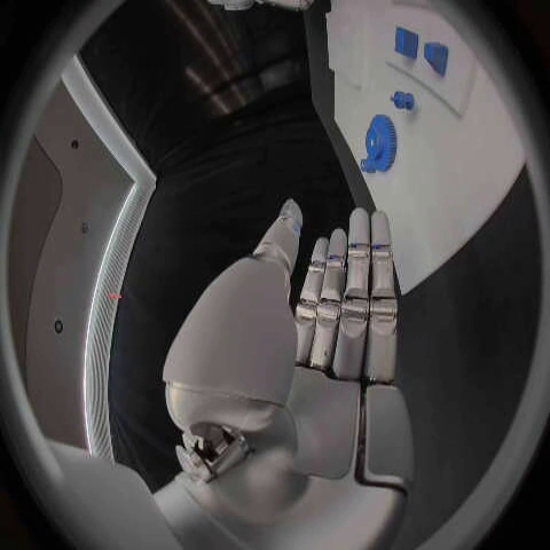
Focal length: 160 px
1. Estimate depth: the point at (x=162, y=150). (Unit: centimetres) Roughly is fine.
106
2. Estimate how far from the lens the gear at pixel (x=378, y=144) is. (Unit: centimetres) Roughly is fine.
15
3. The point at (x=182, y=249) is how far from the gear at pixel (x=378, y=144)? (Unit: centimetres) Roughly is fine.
107
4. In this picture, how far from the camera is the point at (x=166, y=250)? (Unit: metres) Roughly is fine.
0.96
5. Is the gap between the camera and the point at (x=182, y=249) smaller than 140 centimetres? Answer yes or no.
Yes
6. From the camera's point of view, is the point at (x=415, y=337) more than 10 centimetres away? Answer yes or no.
Yes
